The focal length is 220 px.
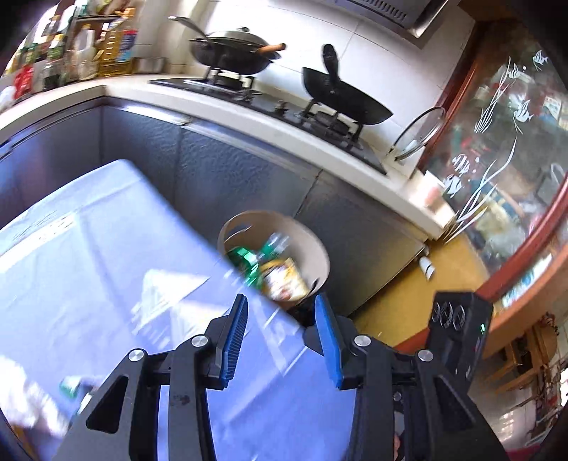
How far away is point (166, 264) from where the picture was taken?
24.6cm

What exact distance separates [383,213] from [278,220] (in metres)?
0.265

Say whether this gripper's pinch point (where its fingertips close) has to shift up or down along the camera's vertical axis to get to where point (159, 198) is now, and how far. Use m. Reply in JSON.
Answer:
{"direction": "up", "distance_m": 0.108}

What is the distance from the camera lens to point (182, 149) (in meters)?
0.505

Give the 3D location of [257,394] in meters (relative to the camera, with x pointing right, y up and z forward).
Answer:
(-0.025, -0.161, 0.193)

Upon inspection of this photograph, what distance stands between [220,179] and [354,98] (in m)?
0.419

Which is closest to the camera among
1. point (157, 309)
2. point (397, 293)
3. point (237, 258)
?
point (157, 309)

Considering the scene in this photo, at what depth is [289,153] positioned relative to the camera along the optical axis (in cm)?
46.4

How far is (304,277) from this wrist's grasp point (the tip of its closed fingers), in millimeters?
328

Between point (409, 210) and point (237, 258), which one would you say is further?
point (409, 210)

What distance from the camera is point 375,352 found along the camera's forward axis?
0.068m

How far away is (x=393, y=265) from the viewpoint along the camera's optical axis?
0.591m

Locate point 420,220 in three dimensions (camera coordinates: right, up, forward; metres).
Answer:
(0.353, 0.061, 0.466)

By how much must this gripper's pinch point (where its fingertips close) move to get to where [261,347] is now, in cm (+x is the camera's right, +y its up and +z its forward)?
(-2.2, -8.3, 10.0)

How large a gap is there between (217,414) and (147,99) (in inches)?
26.84

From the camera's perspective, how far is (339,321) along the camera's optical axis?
0.093 metres

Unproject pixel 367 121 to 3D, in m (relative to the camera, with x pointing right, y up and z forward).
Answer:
(0.259, 0.369, 0.541)

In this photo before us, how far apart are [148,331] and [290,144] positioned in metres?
0.428

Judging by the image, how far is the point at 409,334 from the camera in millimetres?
472

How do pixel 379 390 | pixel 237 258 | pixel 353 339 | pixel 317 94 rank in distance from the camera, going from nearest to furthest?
pixel 379 390 < pixel 353 339 < pixel 237 258 < pixel 317 94

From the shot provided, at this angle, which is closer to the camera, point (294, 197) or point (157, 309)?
point (157, 309)

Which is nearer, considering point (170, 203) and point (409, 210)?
point (409, 210)

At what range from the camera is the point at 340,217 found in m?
0.536

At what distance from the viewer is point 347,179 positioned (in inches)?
17.93

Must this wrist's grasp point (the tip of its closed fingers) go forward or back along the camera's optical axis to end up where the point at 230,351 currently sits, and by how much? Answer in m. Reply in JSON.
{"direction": "back", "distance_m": 0.056}

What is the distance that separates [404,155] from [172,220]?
0.722 m

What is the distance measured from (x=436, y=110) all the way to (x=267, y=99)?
64.8 cm
